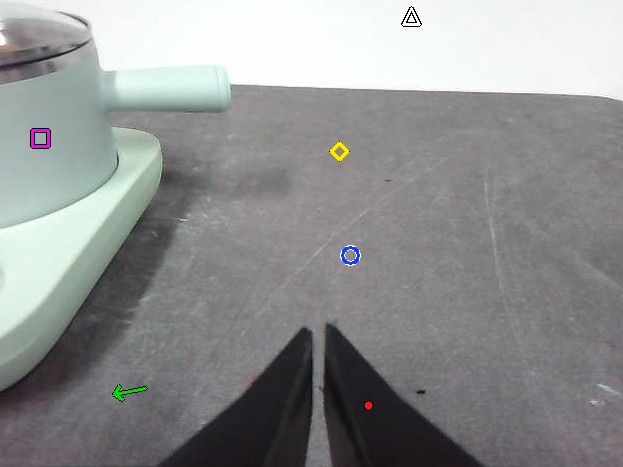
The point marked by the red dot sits 82 mm from the camera.
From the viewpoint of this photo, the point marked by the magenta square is 262 mm away.
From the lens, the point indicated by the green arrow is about 243 mm away.
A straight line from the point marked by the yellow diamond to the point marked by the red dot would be 435 mm long.
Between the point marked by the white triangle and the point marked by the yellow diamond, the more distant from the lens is the point marked by the white triangle.
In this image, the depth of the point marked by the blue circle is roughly 346 mm.
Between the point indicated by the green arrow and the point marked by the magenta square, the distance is 145 mm.
